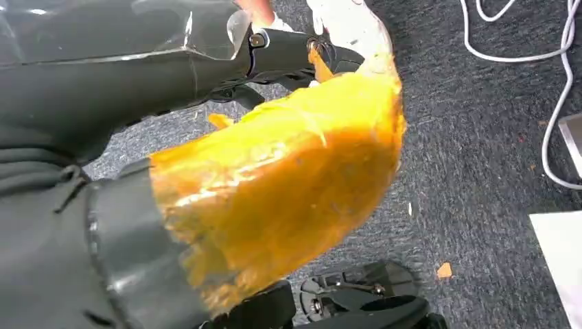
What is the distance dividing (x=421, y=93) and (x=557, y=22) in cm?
28.1

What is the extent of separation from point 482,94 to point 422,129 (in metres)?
0.134

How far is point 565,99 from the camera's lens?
0.547m

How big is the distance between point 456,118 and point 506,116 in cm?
8.6

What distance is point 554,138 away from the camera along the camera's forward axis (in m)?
0.540

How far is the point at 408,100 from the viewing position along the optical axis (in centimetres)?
65.5

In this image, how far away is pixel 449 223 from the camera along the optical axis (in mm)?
570

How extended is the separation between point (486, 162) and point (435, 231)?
0.542 feet

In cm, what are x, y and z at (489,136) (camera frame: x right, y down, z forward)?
(39.1, -5.8, 57.9)

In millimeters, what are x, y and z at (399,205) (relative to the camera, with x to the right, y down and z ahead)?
(226, 80, 614)

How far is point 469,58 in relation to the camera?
24.83 inches

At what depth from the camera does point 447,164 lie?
0.595m

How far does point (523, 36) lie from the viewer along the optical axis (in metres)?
0.602

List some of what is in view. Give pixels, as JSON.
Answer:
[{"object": "yellow covering", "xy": [287, 185]}]

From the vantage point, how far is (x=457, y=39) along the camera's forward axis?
65.0 centimetres
